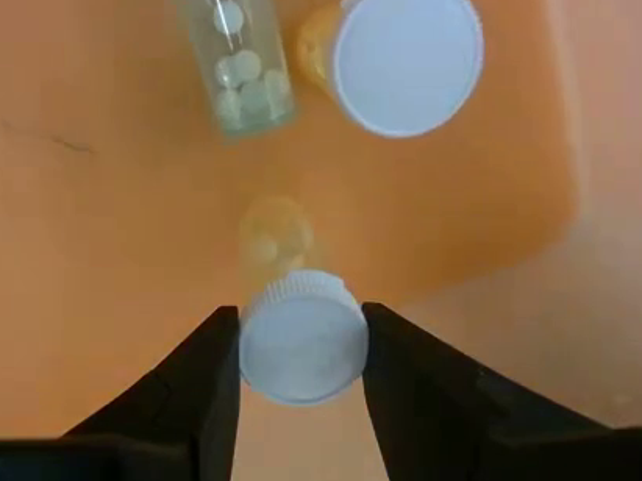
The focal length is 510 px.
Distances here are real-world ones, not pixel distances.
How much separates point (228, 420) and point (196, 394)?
0.70 inches

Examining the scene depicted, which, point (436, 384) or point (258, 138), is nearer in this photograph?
point (436, 384)

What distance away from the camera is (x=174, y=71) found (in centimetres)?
14.3

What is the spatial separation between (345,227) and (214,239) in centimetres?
4.3

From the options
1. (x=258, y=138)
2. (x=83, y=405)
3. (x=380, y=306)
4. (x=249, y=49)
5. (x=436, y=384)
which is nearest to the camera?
(x=436, y=384)

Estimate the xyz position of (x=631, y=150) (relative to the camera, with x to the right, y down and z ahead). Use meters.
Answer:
(0.098, -0.028, 0.173)

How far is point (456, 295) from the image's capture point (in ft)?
0.590

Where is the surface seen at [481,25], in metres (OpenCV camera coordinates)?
(0.046, -0.062, 0.154)

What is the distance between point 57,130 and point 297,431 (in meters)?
0.133

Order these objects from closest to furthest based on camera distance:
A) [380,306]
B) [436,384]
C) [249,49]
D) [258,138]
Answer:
[436,384], [380,306], [249,49], [258,138]

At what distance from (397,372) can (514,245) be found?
0.109 meters

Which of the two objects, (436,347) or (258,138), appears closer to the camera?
(436,347)

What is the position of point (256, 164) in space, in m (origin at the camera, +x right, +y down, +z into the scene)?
(-0.020, -0.023, 0.156)

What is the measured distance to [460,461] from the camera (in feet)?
0.220

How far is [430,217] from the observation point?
172 millimetres

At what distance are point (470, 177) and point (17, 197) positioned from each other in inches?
5.59

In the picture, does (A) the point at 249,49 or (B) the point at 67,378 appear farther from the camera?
(B) the point at 67,378

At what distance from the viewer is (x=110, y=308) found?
163 mm

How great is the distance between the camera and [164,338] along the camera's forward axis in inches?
6.70

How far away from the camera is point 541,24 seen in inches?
6.14

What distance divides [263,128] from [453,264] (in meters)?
0.081

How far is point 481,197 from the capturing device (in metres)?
0.172

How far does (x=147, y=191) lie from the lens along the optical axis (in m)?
0.153
